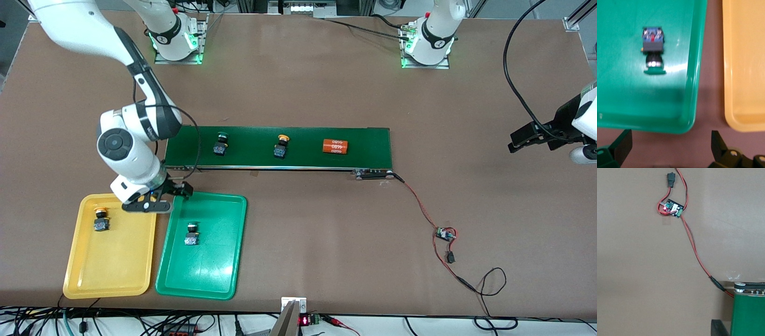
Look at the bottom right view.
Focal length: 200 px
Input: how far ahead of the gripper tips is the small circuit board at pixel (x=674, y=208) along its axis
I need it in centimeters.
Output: 39.6 cm
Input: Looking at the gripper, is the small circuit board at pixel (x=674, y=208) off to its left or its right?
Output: Right
